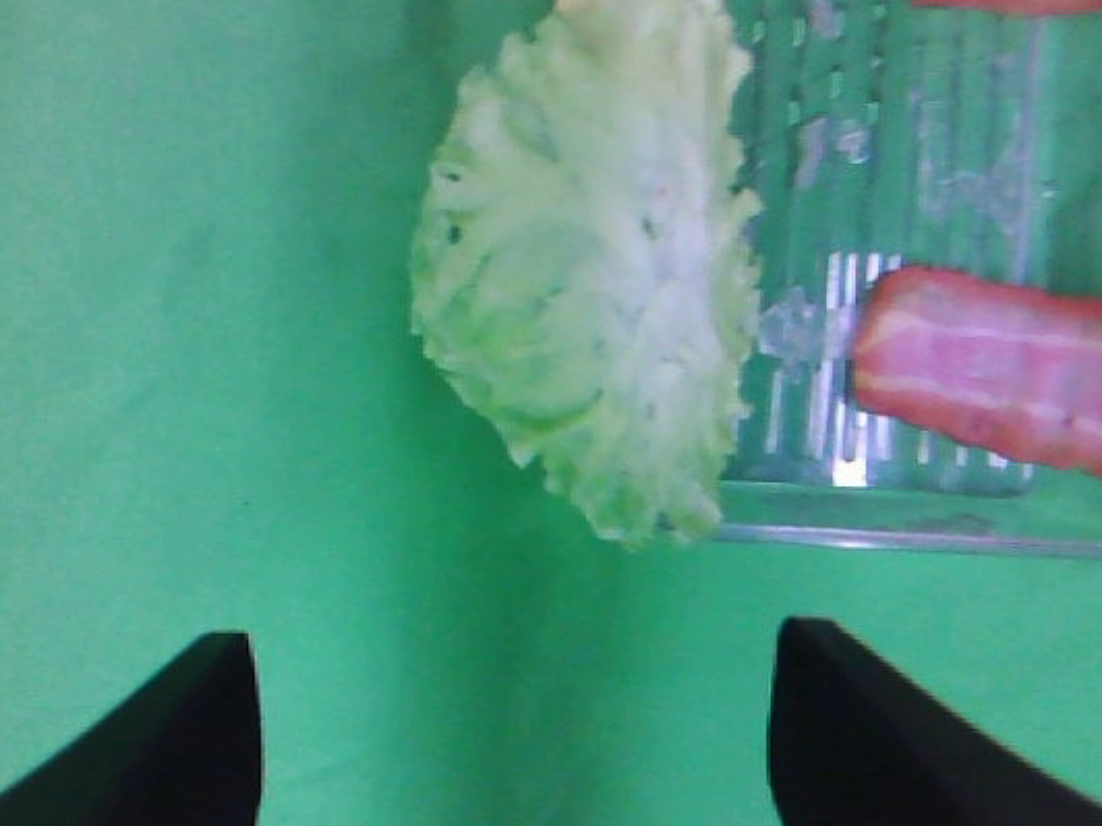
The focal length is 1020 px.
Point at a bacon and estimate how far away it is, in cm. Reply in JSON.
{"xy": [1032, 375], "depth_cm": 26.7}
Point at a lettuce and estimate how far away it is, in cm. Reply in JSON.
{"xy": [585, 272], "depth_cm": 20.8}
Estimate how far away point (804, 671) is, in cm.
10.8
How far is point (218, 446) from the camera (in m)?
0.26
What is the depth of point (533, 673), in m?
0.27
